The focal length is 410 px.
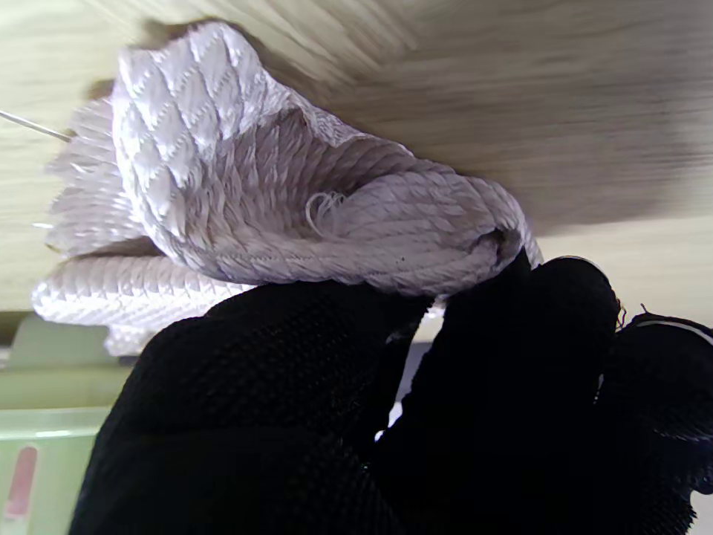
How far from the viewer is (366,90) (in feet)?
0.22

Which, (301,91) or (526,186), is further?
(526,186)

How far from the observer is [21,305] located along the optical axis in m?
0.23

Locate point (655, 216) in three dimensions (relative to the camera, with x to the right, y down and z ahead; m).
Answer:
(0.095, -0.016, 0.122)

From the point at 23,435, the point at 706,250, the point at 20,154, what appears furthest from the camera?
the point at 23,435

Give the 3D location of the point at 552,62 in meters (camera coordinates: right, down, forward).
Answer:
(0.030, -0.032, 0.061)

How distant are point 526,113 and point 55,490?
0.27 m

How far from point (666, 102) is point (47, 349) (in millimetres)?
298

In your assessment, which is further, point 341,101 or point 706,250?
point 706,250

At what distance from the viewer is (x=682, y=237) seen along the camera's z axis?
0.14m

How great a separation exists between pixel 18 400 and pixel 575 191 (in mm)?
272

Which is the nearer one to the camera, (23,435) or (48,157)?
(48,157)

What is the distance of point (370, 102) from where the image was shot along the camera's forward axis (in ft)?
0.23

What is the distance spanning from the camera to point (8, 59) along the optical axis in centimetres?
6.0

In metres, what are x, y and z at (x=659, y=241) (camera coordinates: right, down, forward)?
(0.116, -0.010, 0.146)

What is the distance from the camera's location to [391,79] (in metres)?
0.07

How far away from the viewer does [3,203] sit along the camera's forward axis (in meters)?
0.10

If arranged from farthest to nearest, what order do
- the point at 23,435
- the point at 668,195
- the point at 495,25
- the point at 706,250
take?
the point at 23,435 → the point at 706,250 → the point at 668,195 → the point at 495,25

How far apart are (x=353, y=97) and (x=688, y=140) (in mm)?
71

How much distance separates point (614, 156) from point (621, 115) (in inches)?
0.66

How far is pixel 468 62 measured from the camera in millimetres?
61

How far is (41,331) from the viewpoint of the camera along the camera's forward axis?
0.809ft
